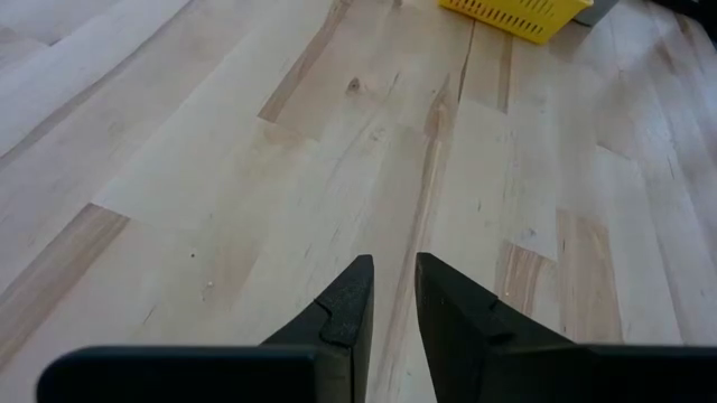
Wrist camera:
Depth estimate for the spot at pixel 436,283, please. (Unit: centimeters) 8.3 cm.
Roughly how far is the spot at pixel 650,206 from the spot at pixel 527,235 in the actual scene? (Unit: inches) 5.4 in.
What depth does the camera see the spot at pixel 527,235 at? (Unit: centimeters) 24.2 cm.
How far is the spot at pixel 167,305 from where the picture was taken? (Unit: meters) 0.164 m.
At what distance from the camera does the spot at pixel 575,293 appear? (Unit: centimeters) 22.7 cm.
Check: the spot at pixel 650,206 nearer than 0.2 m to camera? No.
